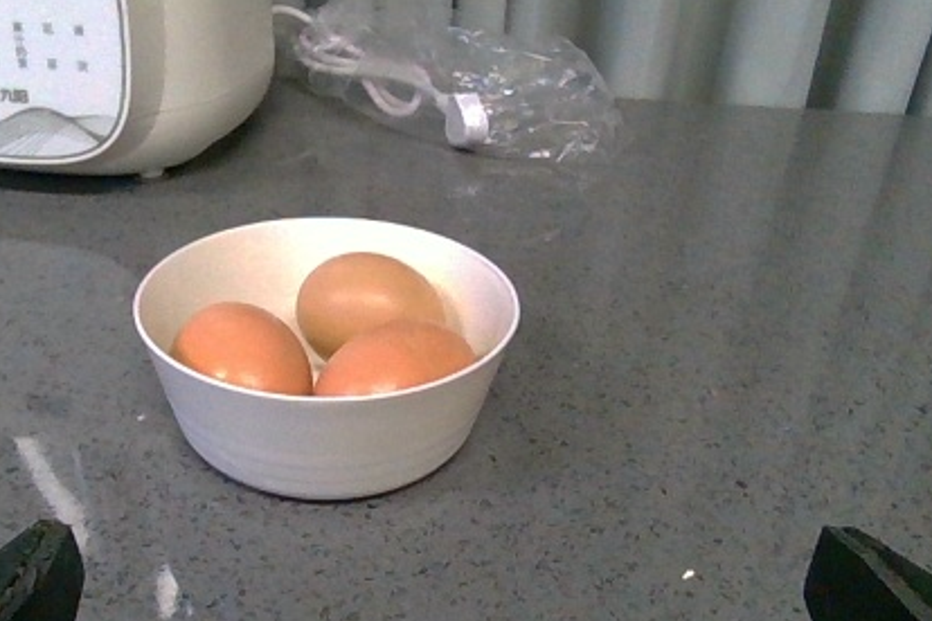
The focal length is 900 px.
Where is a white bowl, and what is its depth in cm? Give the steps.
Location: (300, 448)
Endpoints: (151, 358), (500, 358)
Size in the image = 500 - 151 = 349 px
Real size ≈ 9.7 cm
Depth = focal length * real size / size in the image = 900 * 9.7 / 349 = 25.0 cm
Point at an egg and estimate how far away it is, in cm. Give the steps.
Location: (235, 343)
Endpoints: (185, 324), (312, 370)
Size in the image = sqrt((312 - 185)^2 + (370 - 324)^2) = 135 px
Real size ≈ 4.2 cm
Depth = focal length * real size / size in the image = 900 * 4.2 / 135 = 28.0 cm
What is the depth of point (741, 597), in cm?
24.0
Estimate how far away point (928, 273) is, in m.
0.420
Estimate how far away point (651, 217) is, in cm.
47.1
